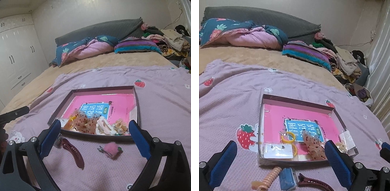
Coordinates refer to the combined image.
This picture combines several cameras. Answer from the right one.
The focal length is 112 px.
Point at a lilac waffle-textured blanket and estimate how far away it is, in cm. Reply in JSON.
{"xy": [207, 108], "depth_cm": 27.8}
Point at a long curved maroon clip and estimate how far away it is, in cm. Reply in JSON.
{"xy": [315, 184], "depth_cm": 19.5}
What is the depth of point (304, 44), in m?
1.179
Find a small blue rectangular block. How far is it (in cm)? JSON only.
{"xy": [287, 178], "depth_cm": 18.8}
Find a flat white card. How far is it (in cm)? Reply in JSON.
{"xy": [278, 150], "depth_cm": 24.1}
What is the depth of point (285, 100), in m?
0.391
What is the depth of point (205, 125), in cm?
24.5
